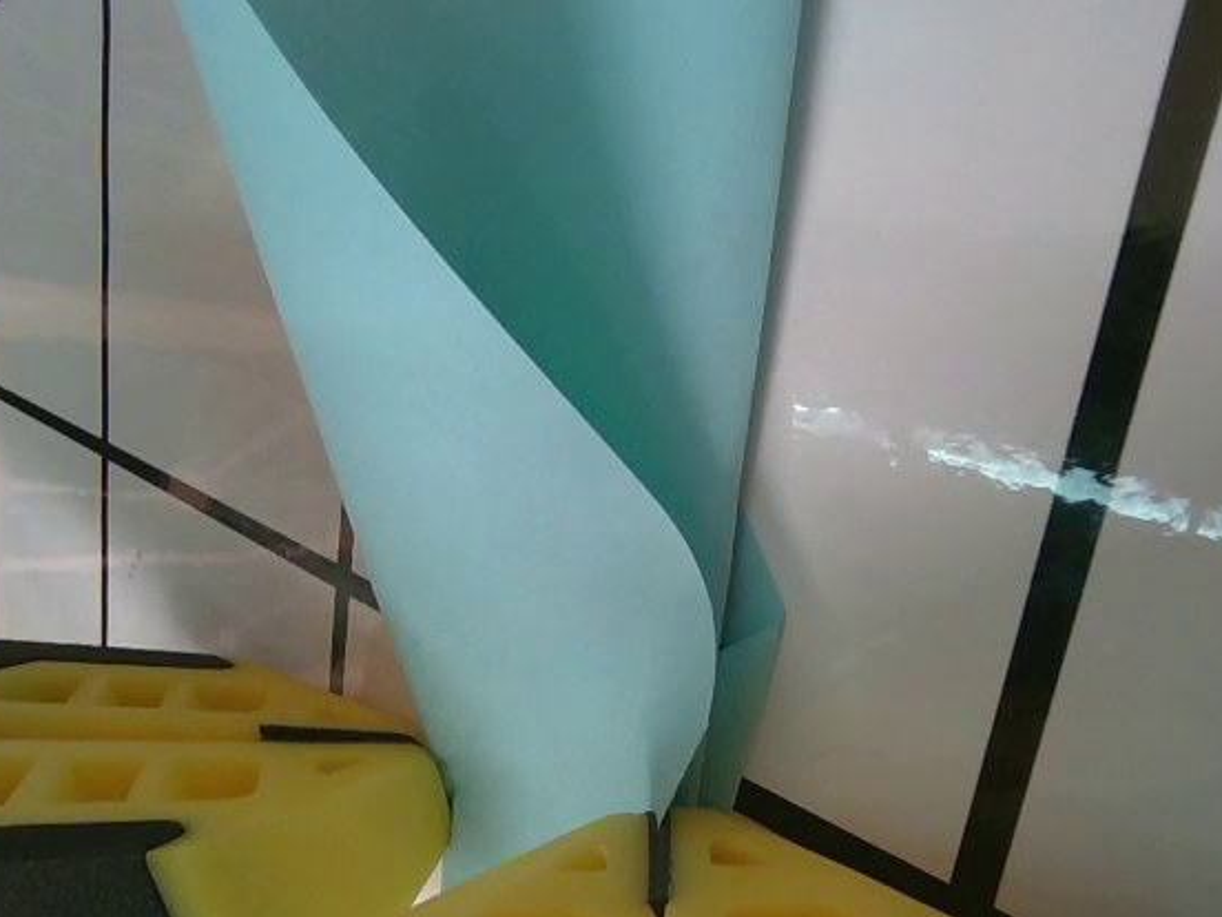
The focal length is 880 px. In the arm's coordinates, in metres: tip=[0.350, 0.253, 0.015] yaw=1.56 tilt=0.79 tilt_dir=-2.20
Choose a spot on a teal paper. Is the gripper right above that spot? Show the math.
Teal paper: pixel (512, 200)
Where the gripper would land: (683, 852)
Offset right in the image ≈ -0.009 m
Offset up in the image ≈ 0.070 m
Image right, in the arm's axes = (cos(yaw), sin(yaw)) = (cos(1.56), sin(1.56)) = (0.011, 1.000)
Image up, in the arm's axes = (-sin(yaw), cos(yaw)) = (-1.000, 0.011)
Move = offset right × image right + offset up × image up = -0.009 × (0.011, 1.000) + 0.070 × (-1.000, 0.011) = (-0.070, -0.008) m
Goal = tip + move = (0.350, 0.253) + (-0.070, -0.008) = (0.280, 0.245) m
Length of the move = √((-0.070)² + (-0.008)²) = 0.070 m
Lined up (within 0.02 m)? 0.070 ≥ 0.02, so no
